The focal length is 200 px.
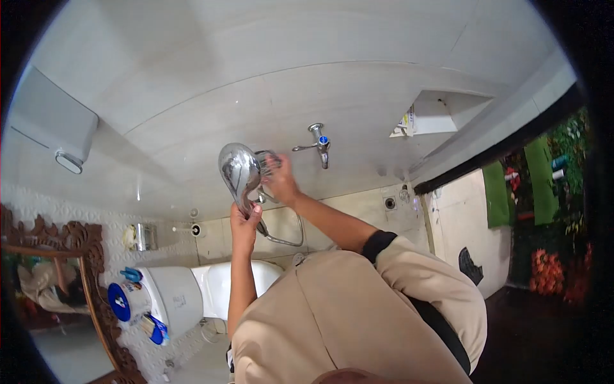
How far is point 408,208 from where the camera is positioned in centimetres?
137.2

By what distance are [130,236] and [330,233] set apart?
38.63 inches

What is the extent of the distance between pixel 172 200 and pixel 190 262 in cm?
51.7

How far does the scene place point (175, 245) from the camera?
1166 mm

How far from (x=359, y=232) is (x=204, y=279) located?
1005 millimetres

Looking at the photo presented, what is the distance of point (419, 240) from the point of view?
1.29 metres

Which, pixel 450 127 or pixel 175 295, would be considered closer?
pixel 450 127

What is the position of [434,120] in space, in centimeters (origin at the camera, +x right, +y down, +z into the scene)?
(47.0, -26.1, 52.0)

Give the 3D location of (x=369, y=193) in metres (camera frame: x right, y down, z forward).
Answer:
(0.523, -0.023, 1.395)

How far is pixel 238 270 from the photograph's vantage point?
367 mm

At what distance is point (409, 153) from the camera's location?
4.398 feet

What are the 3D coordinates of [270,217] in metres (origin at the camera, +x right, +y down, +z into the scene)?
(-0.209, 0.154, 1.447)

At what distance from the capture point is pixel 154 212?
980 mm

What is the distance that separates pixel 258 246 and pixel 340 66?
4.333ft

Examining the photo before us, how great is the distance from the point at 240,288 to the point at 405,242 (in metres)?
0.33

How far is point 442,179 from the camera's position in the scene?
3.439 ft

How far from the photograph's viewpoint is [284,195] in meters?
0.48

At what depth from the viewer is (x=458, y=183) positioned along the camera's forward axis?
1279 millimetres

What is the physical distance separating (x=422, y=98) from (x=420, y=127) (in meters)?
0.14
